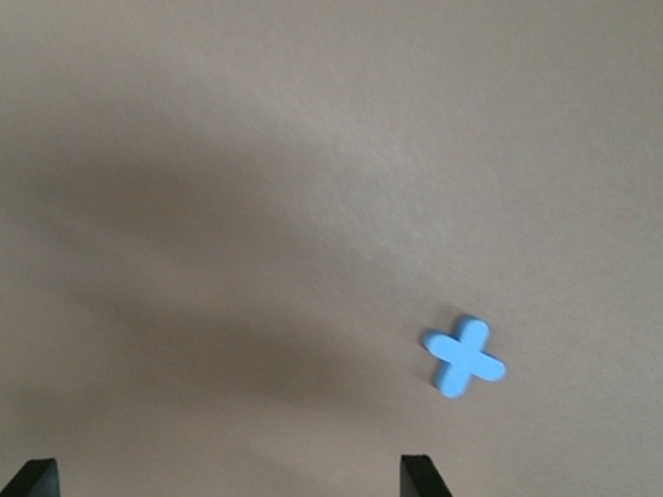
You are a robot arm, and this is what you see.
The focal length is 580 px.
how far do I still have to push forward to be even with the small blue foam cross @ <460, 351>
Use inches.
1.8 in.
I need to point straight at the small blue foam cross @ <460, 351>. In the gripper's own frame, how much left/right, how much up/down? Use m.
Right 0.080 m, up 0.020 m.
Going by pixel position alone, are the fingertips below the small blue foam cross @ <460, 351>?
Yes.
